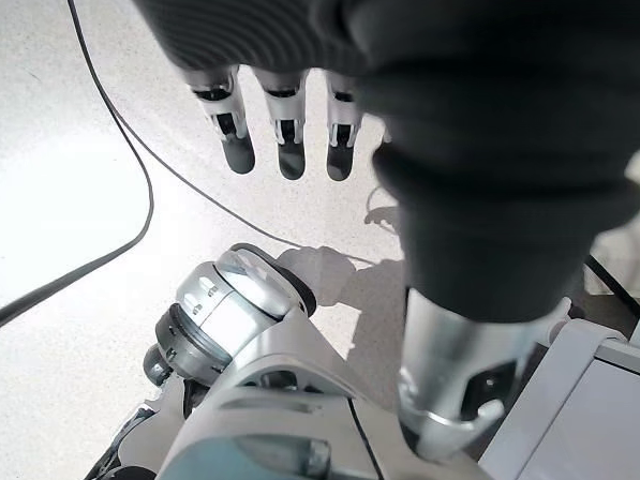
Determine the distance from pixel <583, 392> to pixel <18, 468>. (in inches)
~35.4 inches
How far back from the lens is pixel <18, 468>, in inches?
Depth: 19.3 inches.
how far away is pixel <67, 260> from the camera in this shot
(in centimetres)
Roughly 53.0 centimetres from the viewpoint.
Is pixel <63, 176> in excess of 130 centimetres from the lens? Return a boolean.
false
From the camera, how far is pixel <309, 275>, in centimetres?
Somewhere near 63.0 centimetres.
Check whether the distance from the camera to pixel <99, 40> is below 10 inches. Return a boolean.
false
